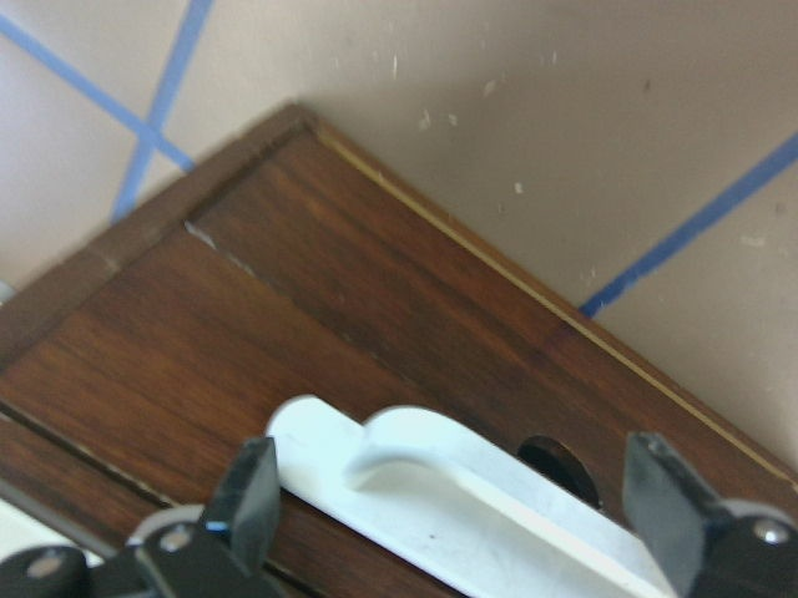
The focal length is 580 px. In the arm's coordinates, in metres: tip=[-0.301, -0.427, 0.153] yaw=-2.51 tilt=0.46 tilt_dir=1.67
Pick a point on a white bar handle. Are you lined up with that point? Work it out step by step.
White bar handle: pixel (424, 469)
Where the gripper would land: (450, 439)
Error right in the image ≈ -0.005 m
Error up in the image ≈ 0.000 m
Image right, in the arm's axes = (cos(yaw), sin(yaw)) = (cos(-2.51), sin(-2.51)) = (-0.807, -0.590)
Image up, in the arm's axes = (-sin(yaw), cos(yaw)) = (0.590, -0.807)
Move = error right · image right + error up · image up = -0.005 · (-0.807, -0.590) + 0.000 · (0.590, -0.807) = (0.004, 0.003) m
Goal = tip + move = (-0.301, -0.427) + (0.004, 0.003) = (-0.297, -0.424) m
Length of the move = √(0.004² + 0.003²) = 0.005 m
Lined up (within 0.02 m)? 0.005 < 0.02, so yes
